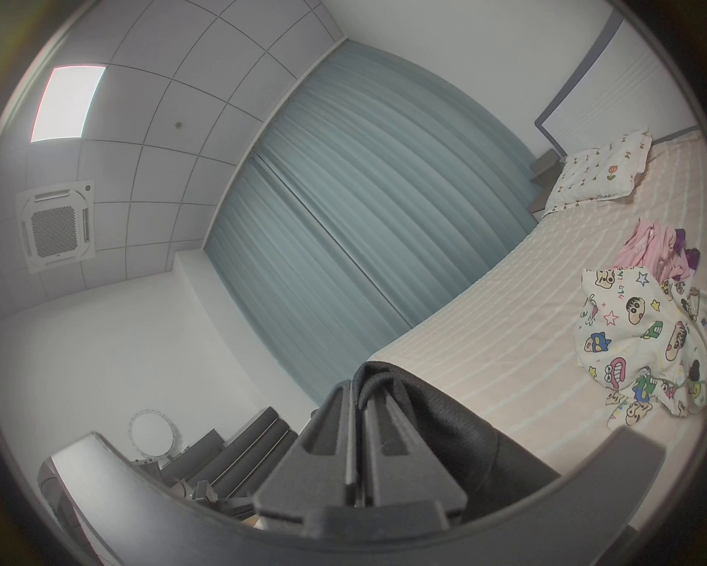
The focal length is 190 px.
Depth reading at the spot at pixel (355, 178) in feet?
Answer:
4.9 ft
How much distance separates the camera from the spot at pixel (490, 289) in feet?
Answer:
2.7 ft
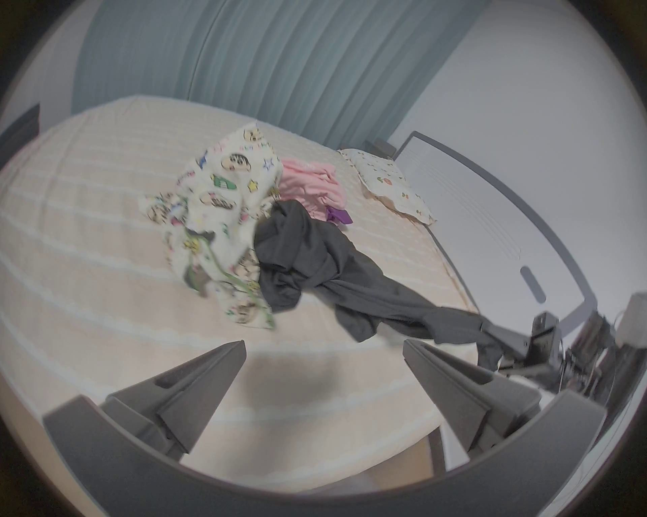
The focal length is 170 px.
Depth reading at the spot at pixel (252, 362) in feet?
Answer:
0.6 ft
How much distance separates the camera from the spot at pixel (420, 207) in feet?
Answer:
2.7 ft
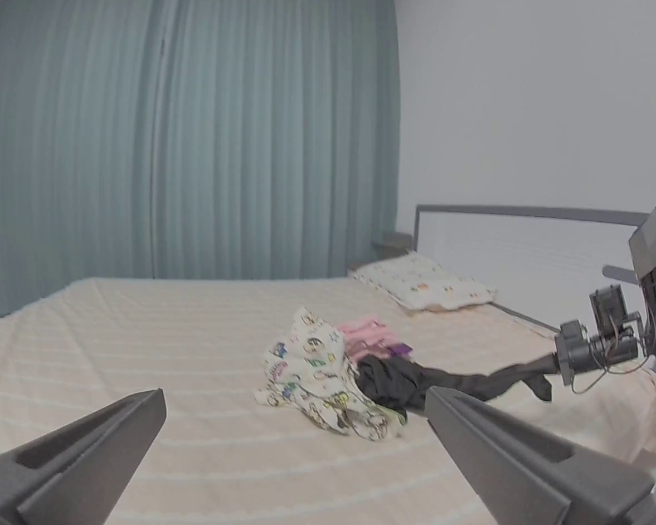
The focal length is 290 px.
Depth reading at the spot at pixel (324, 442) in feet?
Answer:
1.5 ft
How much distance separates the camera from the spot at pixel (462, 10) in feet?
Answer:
4.0 ft
